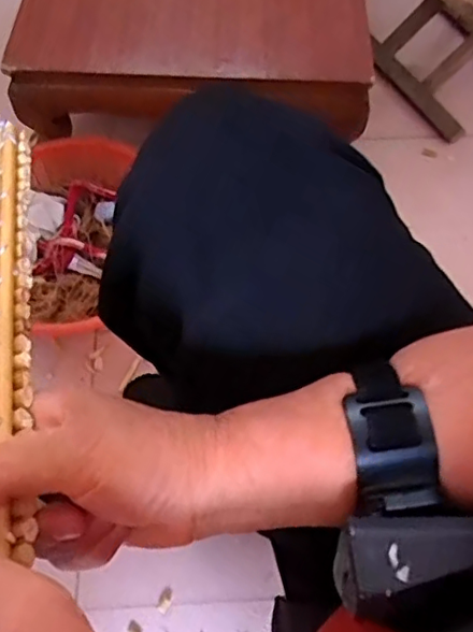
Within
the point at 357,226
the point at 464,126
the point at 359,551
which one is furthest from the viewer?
the point at 464,126

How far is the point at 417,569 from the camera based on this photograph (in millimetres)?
255

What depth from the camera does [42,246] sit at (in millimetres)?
776

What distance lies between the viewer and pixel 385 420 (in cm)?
27.7

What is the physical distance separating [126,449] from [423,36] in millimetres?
1064

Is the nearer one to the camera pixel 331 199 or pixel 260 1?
pixel 331 199

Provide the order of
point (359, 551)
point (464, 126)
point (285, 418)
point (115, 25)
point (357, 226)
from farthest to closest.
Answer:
point (464, 126), point (115, 25), point (357, 226), point (285, 418), point (359, 551)

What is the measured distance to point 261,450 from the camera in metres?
0.279

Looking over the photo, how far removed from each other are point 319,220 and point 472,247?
1.941 ft

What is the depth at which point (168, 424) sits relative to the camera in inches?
11.10

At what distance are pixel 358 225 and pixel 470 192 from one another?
63.0cm

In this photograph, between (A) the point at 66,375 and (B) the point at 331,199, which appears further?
(A) the point at 66,375

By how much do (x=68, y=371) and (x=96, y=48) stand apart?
0.397 metres

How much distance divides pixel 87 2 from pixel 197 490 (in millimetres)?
700

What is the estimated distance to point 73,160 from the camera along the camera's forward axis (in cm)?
79.6

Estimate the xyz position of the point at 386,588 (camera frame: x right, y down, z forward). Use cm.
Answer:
(5.7, 10.2, 25.2)

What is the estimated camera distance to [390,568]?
10.06 inches

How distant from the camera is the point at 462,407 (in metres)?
0.284

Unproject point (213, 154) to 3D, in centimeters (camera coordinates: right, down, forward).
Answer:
(-1.1, -8.0, 29.8)

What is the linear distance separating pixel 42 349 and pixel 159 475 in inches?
20.88

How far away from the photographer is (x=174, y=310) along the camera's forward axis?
1.039 ft

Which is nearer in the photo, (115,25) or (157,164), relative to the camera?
(157,164)

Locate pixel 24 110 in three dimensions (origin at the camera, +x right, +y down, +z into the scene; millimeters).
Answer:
(-274, -265, 772)
